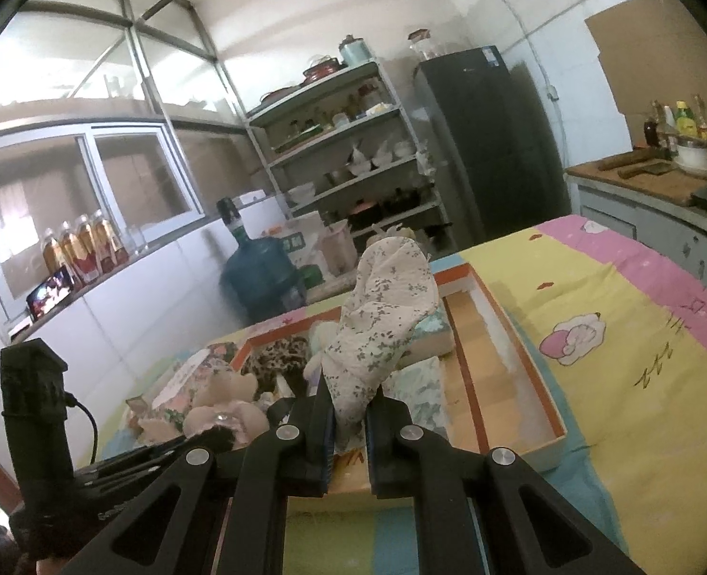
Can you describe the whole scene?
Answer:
A black gripper holds up a piece of patterned fabric above a shallow box of cloth items, which sits on a table with a colorful cover. Behind it are a large blue water jug, metal shelves stacked with kitchenware, and a tall dark fridge. Windows line the left side, and a counter with bottles stands on the right.
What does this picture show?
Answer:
A gripper is holding a piece of cloth over a box of fabric items on a table in a kitchen-like room.
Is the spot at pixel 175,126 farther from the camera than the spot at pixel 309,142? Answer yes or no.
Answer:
No.
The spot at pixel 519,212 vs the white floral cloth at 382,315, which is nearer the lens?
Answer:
The white floral cloth at 382,315.
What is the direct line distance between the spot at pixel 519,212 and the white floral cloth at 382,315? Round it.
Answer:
1.9 m.
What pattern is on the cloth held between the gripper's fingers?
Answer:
It has a small grayish floral or leafy print on a pale background.
